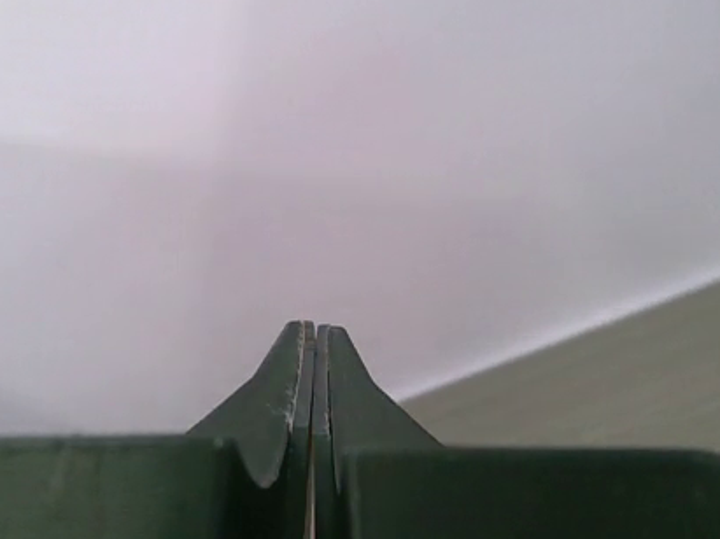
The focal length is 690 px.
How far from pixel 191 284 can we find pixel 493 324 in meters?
0.358

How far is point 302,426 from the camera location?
0.279 ft

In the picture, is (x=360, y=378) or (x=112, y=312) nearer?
(x=360, y=378)

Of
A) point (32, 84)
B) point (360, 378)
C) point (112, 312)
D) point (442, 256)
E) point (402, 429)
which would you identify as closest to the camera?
point (402, 429)

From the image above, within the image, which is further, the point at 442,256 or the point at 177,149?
the point at 442,256

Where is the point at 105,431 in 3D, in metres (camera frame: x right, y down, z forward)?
(-0.366, 0.233, 0.975)

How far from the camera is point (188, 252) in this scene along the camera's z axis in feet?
2.542

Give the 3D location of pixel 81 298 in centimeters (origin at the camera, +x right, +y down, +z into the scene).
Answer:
(-34.2, 3.5, 82.5)

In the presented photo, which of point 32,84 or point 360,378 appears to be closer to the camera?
point 360,378

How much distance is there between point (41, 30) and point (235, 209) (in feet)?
0.842

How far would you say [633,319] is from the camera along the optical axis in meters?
0.770

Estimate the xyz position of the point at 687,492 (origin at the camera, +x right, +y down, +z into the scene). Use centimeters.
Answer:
(1.6, 1.1, 3.4)

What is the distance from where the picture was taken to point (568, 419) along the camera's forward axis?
723 millimetres

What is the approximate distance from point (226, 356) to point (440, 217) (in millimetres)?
333

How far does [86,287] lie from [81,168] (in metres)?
0.167

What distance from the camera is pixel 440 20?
0.608m

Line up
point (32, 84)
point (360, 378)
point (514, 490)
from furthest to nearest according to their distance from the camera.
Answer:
point (32, 84)
point (360, 378)
point (514, 490)

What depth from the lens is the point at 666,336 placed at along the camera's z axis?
72.9 cm

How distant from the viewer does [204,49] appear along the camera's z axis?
63.3 centimetres

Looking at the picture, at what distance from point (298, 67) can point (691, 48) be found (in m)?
0.353

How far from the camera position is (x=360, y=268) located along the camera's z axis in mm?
776

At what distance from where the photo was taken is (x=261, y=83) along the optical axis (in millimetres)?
651

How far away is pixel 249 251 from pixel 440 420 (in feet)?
0.985
